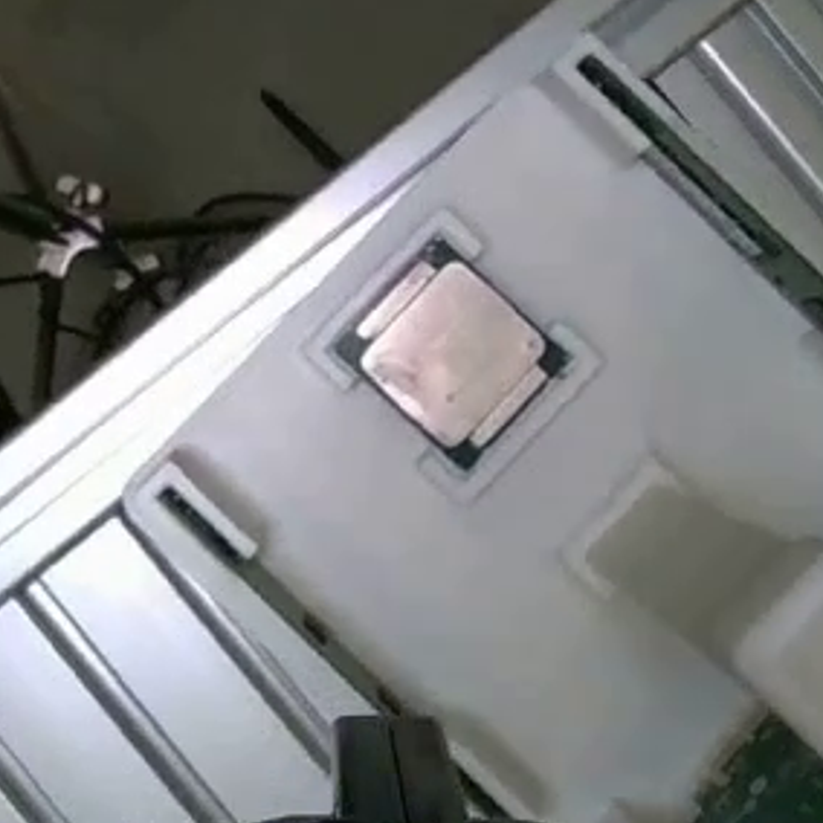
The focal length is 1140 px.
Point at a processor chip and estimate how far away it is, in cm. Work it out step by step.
Location: (444, 346)
Opposite edges: (387, 293), (516, 414)
Size in the image = √((516 − 387)² + (414 − 293)²) = 177 px
Real size ≈ 5.0 cm
Distance from the camera = focal length × real size ÷ size in the image = 1140 × 5.0 ÷ 177 = 32.2 cm
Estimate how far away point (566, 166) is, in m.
0.337
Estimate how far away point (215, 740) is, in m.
0.341
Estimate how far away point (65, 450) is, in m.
0.345
